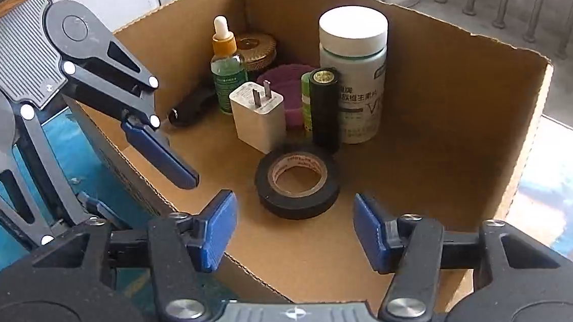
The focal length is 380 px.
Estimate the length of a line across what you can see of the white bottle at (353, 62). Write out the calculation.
Physical size ≈ 12.6 cm
Edge pixels: (353, 5), (353, 144)
Size in the image = 144 - 5 = 139 px
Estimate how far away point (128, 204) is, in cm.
32.8
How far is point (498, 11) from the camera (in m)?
1.403
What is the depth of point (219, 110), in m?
0.401
